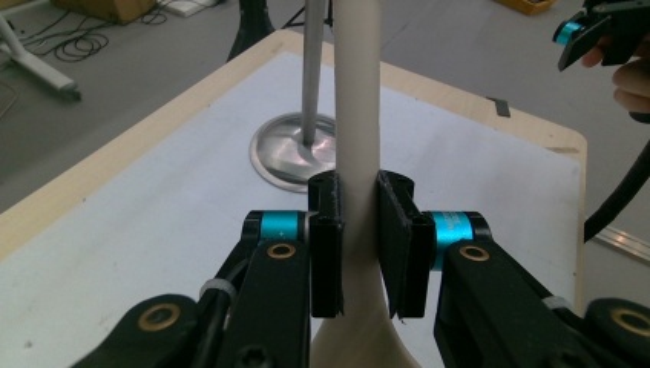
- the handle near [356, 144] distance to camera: 0.097 meters
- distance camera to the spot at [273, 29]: 1.382 meters
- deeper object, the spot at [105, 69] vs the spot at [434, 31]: the spot at [434, 31]
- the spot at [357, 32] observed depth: 0.091 meters
